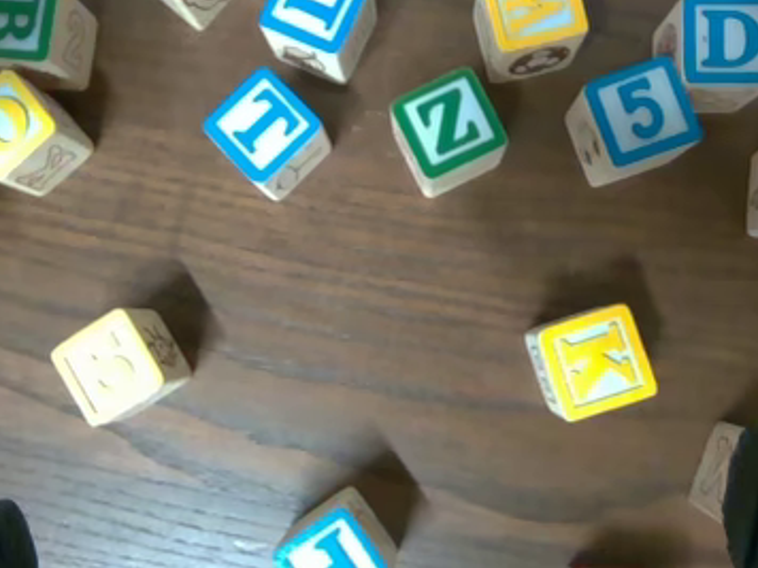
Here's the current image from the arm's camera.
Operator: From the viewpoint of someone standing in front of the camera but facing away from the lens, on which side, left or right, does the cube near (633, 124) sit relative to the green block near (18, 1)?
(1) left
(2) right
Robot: 2
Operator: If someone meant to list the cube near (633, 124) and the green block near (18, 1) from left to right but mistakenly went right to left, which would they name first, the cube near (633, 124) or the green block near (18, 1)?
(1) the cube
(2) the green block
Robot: 1
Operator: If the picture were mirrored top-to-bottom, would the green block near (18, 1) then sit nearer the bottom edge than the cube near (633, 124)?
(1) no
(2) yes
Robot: 2
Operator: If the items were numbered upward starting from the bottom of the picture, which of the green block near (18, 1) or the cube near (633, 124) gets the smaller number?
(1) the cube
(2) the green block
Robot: 1
